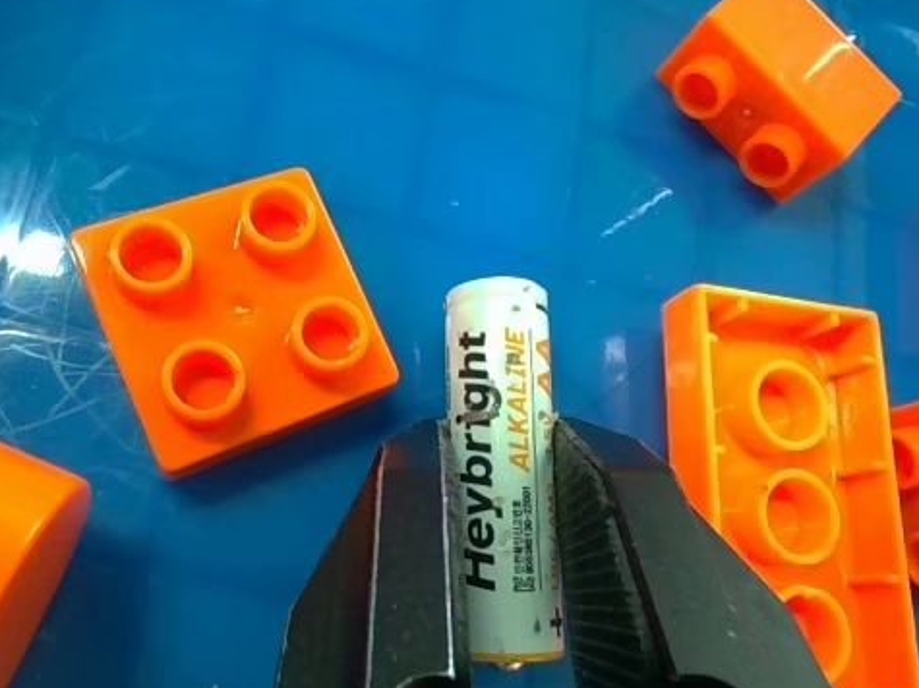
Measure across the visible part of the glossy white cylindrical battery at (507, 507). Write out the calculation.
Actual size ≈ 5.1 cm
Opposite edges: (493, 279), (518, 665)
Apparent size = √((518 - 493)² + (665 - 279)²) = 387 px
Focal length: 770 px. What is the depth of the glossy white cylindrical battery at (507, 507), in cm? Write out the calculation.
Depth = focal length × actual size / apparent size = 770 × 5.1 / 387 = 10.1 cm
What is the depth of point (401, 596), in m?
0.065
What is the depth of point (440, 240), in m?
0.124
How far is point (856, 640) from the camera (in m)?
0.114
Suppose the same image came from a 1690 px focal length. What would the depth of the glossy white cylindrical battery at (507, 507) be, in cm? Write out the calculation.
Depth = focal length × actual size / apparent size = 1690 × 5.1 / 387 = 22.3 cm
